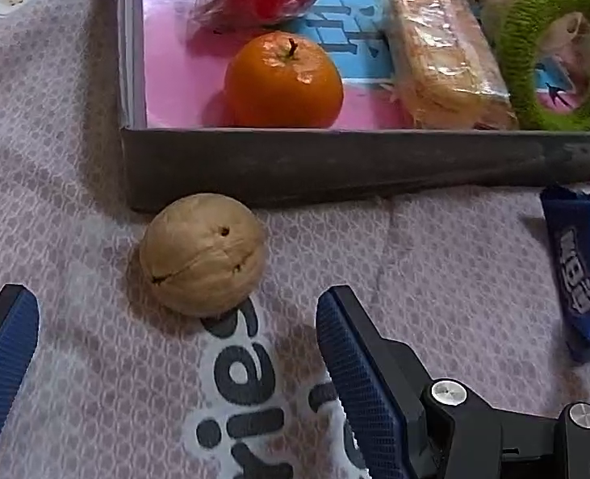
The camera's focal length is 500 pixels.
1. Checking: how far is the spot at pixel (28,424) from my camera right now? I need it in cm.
The spot at pixel (28,424) sits about 10.6cm away.
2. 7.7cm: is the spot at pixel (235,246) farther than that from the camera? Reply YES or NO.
YES
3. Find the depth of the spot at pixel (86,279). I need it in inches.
Around 5.1in.
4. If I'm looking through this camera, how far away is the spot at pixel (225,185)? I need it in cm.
Close to 14.4cm.
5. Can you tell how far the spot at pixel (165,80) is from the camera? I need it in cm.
The spot at pixel (165,80) sits about 16.7cm away.
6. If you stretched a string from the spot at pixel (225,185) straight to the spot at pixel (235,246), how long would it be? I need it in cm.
Around 2.6cm, point to point.
